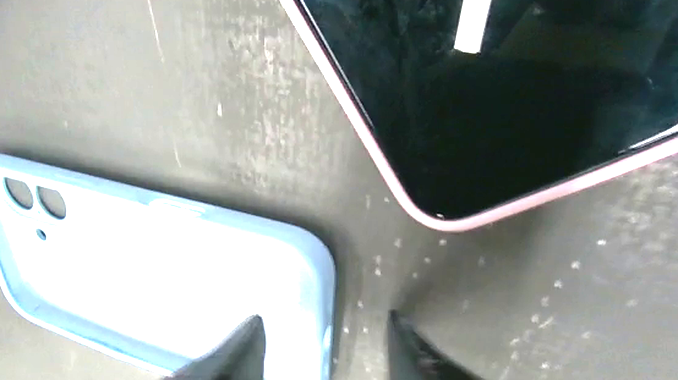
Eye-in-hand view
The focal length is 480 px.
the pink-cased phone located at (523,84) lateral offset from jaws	0.042 m to the right
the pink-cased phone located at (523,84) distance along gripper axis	0.011 m
